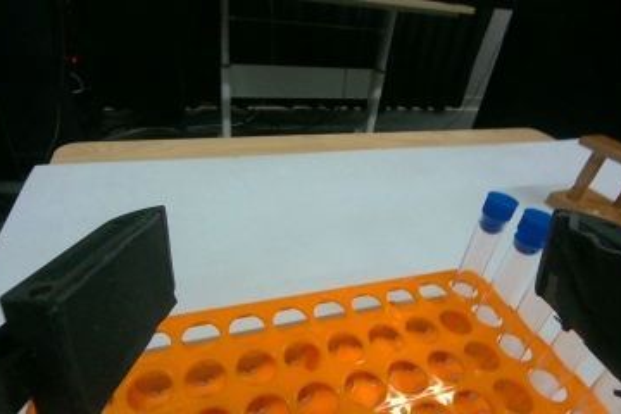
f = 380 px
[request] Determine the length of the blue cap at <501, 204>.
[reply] 2 centimetres.
